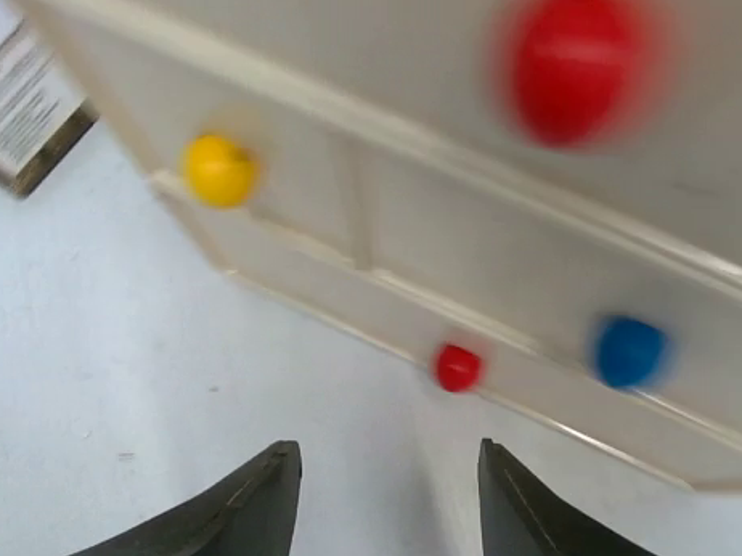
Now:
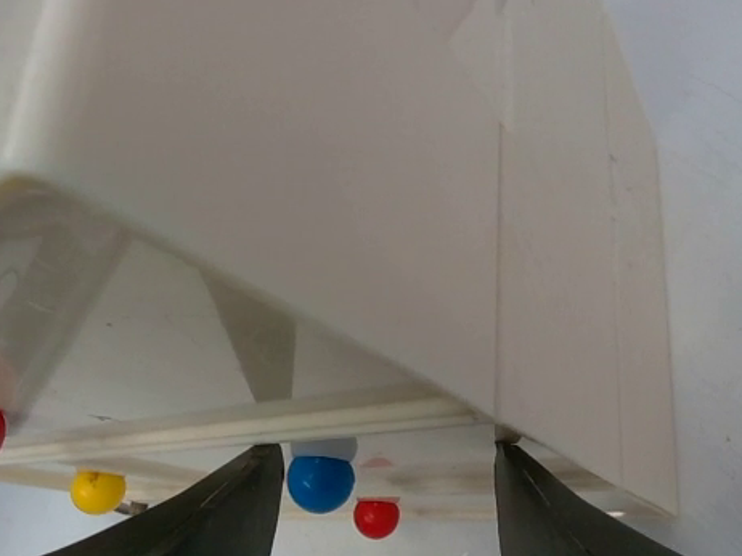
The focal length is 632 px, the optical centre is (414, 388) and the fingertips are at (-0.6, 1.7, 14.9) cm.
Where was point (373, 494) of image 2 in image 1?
[470, 343]
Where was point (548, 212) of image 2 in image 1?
out of view
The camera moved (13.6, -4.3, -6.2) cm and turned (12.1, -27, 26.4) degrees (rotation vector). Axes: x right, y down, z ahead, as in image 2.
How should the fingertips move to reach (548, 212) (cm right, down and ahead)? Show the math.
Match in image 1: out of view, so can't triangulate
Depth by eye ≈ 14.8 cm
Right of the camera = (x - centre x) · depth / focal length = (548 - 414) · 14.8 / 632 = 3.1 cm
Down from the camera = (y - centre y) · depth / focal length = (212 - 388) · 14.8 / 632 = -4.1 cm
From the fingertips = (right, down, depth) - fingertips = (3.1, -4.1, 14.8) - (-0.6, 1.7, 14.9) = (3.7, -5.8, -0.1) cm
Would closing now pinch that exact spot? no
